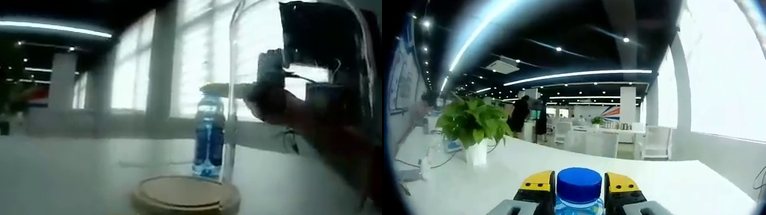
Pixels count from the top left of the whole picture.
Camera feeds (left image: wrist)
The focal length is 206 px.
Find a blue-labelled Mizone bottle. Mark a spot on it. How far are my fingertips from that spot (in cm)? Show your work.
Where the fingertips would meet: at (172, 210), depth ≈ 12.4 cm
Blue-labelled Mizone bottle: at (208, 138), depth ≈ 46.1 cm
Ahead = object depth - fingertip depth = 46.1 - 12.4 = 33.7 cm
Right of the fingertips ≈ 7.6 cm
Down from the fingertips ≈ -3.5 cm
Total distance = √(ahead² + right² + down²) = √(33.7² + 7.6² + (-3.5)²) = 34.7 cm
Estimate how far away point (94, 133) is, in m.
1.127
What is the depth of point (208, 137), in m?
0.461
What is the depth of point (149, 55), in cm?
322.0
